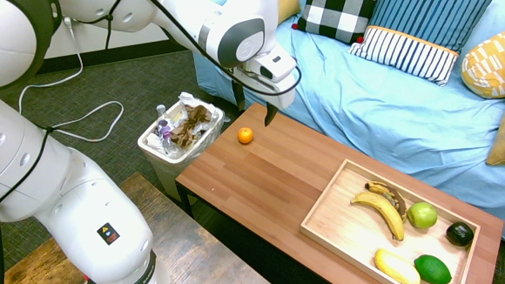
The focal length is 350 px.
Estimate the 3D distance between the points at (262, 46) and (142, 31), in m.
0.278
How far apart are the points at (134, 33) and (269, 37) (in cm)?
32.9
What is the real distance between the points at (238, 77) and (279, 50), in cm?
13.2
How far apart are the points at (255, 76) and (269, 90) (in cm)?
4.5
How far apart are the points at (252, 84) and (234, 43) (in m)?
0.209
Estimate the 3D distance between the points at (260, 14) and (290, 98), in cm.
20.4
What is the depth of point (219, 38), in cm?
59.1
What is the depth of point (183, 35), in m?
0.632
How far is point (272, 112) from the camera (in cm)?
82.4
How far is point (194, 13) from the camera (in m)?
0.620
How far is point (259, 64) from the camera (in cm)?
70.4
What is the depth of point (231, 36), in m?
0.584
